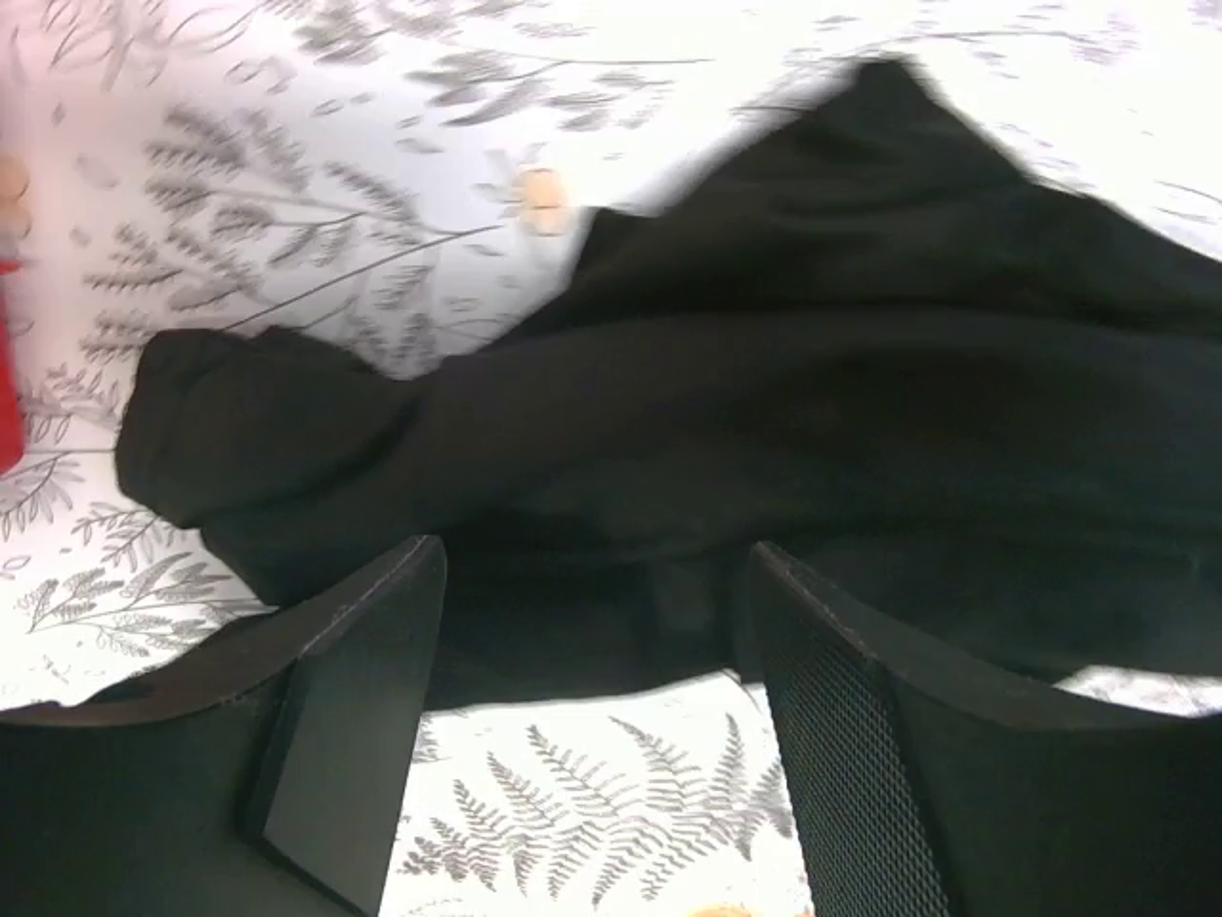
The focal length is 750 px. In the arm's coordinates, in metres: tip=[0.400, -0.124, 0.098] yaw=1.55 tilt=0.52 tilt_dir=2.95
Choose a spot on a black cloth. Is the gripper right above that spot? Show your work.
Black cloth: at (902, 362)
Spot straight below the gripper: (574, 477)
Error right in the image ≈ 0.079 m
Error up in the image ≈ 0.030 m
Image right, in the arm's axes = (cos(yaw), sin(yaw)) = (cos(1.55), sin(1.55)) = (0.021, 1.000)
Image up, in the arm's axes = (-sin(yaw), cos(yaw)) = (-1.000, 0.021)
Move = error right · image right + error up · image up = 0.079 · (0.021, 1.000) + 0.030 · (-1.000, 0.021) = (-0.028, 0.080) m
Target = tip + move = (0.400, -0.124) + (-0.028, 0.080) = (0.372, -0.044) m
Distance to move = √((-0.028)² + 0.080²) = 0.085 m
Lined up (within 0.02 m)? 0.085 ≥ 0.02, so no
